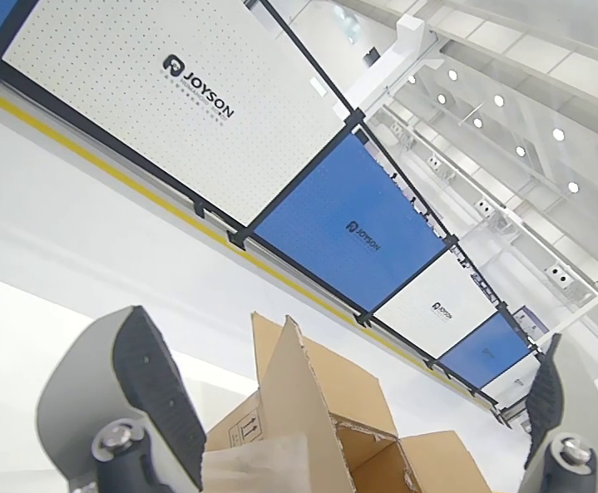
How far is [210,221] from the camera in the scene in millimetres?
2748

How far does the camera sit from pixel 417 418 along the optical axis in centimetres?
290.3

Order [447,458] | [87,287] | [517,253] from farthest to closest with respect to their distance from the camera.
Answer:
1. [517,253]
2. [87,287]
3. [447,458]

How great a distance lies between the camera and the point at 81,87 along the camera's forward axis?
2.160 m

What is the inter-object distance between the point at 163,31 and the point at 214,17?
24.9 centimetres

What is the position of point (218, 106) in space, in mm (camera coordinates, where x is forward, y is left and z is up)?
(2368, 428, 747)

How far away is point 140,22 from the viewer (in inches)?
81.93

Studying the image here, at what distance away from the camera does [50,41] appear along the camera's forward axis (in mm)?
2036

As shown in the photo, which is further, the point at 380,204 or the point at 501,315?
the point at 501,315

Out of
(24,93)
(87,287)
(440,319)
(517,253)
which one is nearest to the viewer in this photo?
(87,287)

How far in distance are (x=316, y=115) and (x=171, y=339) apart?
1580 mm

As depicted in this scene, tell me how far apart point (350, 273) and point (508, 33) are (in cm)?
534.0

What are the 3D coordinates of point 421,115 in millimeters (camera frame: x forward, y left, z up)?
(7683, -2293, 2437)

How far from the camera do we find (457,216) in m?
6.756

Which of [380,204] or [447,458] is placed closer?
[447,458]

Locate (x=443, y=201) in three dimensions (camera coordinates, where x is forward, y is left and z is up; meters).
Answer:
(6.881, -2.514, 0.794)

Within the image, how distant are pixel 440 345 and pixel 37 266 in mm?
3709

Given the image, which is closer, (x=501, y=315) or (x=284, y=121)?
(x=284, y=121)

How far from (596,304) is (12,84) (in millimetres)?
7358

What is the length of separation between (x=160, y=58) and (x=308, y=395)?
223.3 cm

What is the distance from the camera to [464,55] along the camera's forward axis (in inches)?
278.95

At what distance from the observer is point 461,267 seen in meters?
3.520

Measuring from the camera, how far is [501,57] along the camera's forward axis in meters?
6.173
